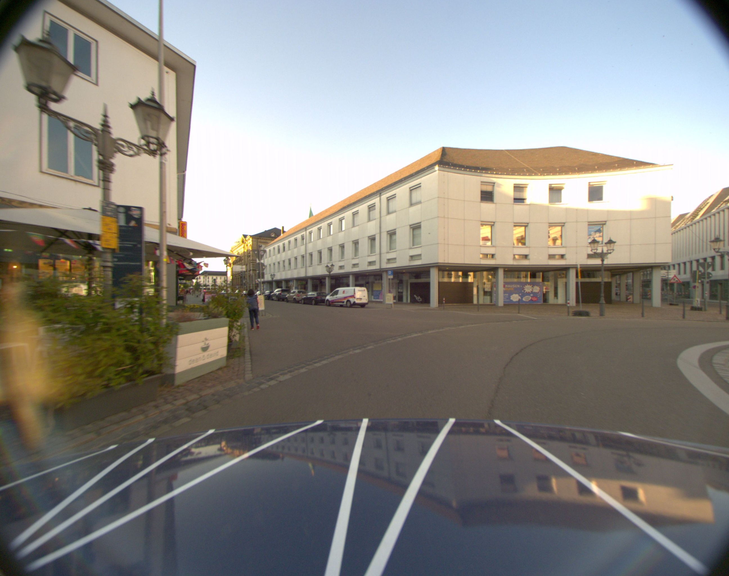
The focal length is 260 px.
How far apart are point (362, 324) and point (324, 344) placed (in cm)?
444

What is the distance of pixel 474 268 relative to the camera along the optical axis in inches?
907

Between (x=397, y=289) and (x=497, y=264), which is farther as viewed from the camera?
(x=397, y=289)

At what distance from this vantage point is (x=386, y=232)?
26.0 meters

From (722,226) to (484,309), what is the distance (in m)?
43.9

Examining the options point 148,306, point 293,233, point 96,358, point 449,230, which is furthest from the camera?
point 293,233

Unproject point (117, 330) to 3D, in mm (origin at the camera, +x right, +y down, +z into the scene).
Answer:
(-2879, 463, 2964)

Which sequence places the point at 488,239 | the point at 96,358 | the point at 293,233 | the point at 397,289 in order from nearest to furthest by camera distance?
the point at 96,358, the point at 488,239, the point at 397,289, the point at 293,233

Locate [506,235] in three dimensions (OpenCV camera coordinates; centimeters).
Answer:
(1222, -480, 2233)

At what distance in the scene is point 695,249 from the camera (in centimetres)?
4280

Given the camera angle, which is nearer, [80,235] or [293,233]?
[80,235]

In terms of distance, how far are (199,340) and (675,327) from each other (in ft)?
57.0

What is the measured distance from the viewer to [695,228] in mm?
42767

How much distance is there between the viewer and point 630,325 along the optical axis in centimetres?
1136

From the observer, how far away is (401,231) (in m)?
24.2

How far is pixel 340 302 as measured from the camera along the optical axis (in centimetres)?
2307

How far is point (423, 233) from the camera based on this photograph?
22012mm

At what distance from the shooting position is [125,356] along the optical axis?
3253 millimetres

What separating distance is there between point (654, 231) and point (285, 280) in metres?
51.2

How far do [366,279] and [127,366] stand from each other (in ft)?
125

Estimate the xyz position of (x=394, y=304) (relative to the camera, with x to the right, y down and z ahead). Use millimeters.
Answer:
(2965, 1435, 27005)

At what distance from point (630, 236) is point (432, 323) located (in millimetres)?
22023
